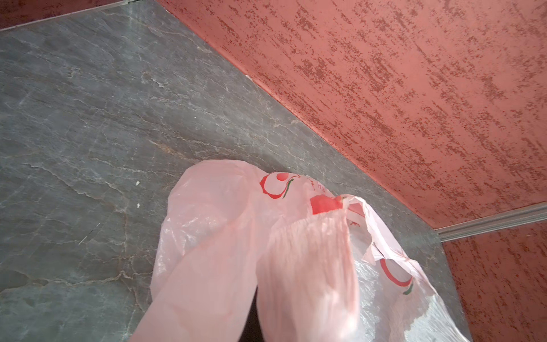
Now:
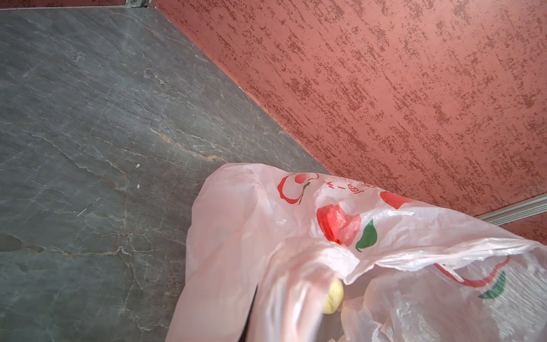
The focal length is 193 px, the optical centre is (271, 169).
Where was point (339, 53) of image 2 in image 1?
[358, 25]
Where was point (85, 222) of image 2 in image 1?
[87, 250]
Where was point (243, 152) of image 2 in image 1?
[250, 152]
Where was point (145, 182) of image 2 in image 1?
[145, 200]
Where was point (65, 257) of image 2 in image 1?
[69, 287]
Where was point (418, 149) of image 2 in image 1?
[458, 131]
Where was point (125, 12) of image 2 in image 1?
[119, 11]
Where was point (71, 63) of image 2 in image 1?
[65, 81]
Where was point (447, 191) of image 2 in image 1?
[495, 178]
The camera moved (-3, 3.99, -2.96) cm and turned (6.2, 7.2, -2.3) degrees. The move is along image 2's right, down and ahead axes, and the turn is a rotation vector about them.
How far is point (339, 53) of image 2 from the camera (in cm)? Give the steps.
Match in image 1: (358, 25)
Lens distortion: small, but non-square pixels can throw off triangulation
Depth by eye: about 47.1 cm
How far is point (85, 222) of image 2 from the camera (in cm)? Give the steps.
Match in image 1: (87, 250)
Lens distortion: small, but non-square pixels can throw off triangulation
Depth by eye: about 19.6 cm
